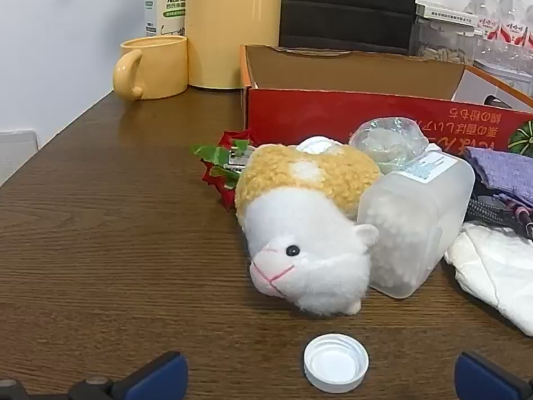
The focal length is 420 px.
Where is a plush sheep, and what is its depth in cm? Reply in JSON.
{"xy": [311, 236], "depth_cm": 20.4}
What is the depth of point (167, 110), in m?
0.47
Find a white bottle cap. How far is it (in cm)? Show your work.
Location: (336, 361)
Edge pixels: (302, 363), (369, 363)
Apparent size = 369 - 302 = 67 px
True size ~ 3.1 cm
Distance = focal length * true size / apparent size = 420 * 3.1 / 67 = 19.4 cm
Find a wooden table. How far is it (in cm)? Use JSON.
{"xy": [71, 241], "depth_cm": 25.4}
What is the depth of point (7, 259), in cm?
23.2
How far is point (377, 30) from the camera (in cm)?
63.5
